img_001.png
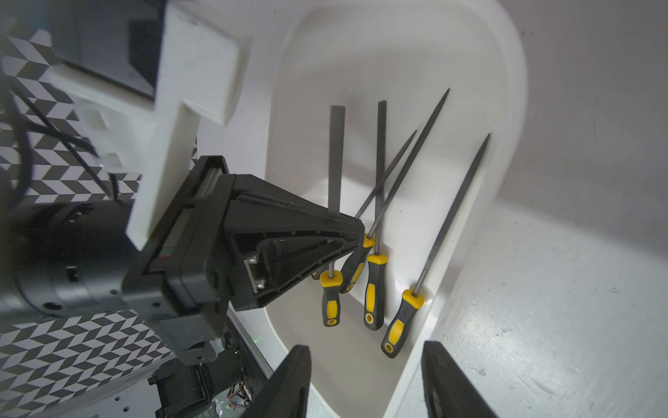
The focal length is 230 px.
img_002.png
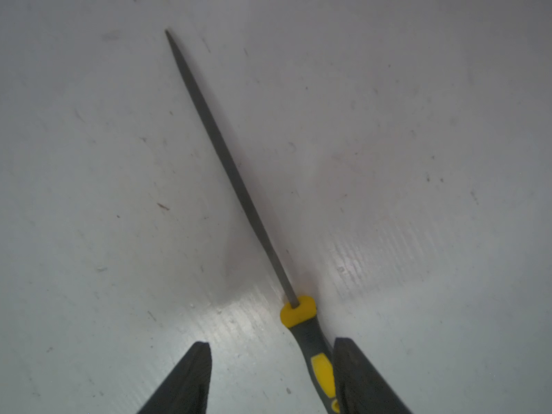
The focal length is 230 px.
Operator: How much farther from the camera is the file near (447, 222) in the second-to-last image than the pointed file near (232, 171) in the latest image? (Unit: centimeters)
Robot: 6.5
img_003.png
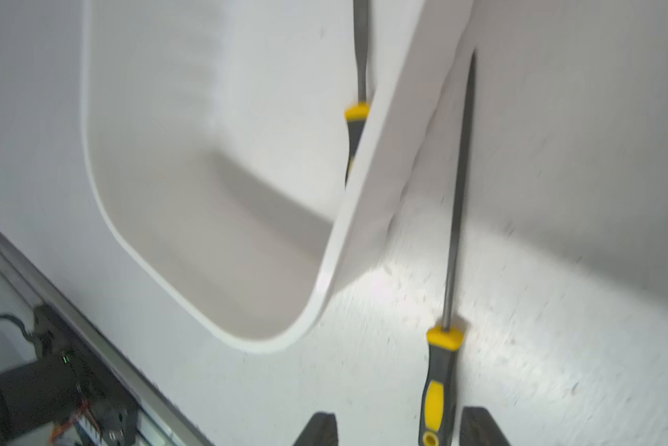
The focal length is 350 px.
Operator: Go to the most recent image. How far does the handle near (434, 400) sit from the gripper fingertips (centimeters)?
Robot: 8.9
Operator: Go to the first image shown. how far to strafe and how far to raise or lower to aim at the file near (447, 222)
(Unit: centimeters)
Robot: right: 7.3 / up: 1.0
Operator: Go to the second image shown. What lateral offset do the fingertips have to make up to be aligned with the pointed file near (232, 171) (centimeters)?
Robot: left: 0.7
